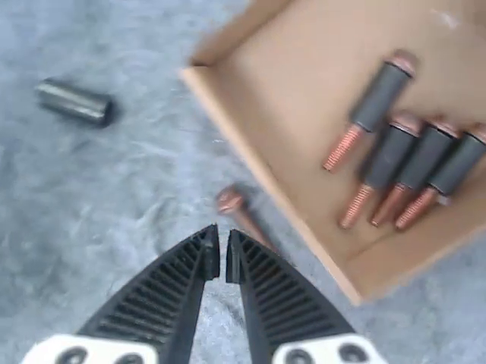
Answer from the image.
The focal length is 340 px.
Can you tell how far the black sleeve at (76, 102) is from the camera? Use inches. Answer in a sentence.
It's about 7.9 inches away.
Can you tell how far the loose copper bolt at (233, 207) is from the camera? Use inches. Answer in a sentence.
It's about 8.4 inches away.
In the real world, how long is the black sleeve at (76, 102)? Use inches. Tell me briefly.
1.7 inches or so.
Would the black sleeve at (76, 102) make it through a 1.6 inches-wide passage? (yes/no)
Yes.
